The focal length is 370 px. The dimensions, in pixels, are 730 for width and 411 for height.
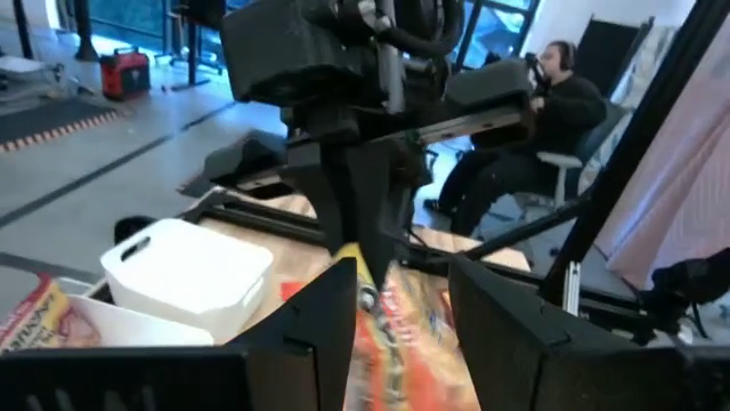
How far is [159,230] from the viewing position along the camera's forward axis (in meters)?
0.57

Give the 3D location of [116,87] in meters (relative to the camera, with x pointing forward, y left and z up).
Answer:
(3.045, 2.103, 1.013)

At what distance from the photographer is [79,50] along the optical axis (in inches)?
132.39

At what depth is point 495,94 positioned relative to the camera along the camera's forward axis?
16.5 cm

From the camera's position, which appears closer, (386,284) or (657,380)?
(657,380)

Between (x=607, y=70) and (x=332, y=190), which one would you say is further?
(x=607, y=70)

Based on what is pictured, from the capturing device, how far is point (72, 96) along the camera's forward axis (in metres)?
3.08

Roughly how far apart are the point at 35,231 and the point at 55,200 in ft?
0.95

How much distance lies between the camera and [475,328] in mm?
85

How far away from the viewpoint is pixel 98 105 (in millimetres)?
3071

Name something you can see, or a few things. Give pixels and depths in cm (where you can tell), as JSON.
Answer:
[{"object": "seated person", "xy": [536, 103]}, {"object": "packet", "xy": [398, 336], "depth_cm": 16.9}]

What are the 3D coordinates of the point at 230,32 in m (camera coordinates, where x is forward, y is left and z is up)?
(0.165, 0.062, 0.080)

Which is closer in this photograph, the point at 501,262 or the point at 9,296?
the point at 501,262

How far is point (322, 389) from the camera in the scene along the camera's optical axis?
64 mm

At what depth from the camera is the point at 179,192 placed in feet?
7.30

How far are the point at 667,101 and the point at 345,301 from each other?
2.324 ft

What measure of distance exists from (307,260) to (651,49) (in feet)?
9.19

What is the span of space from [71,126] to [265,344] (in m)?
3.40
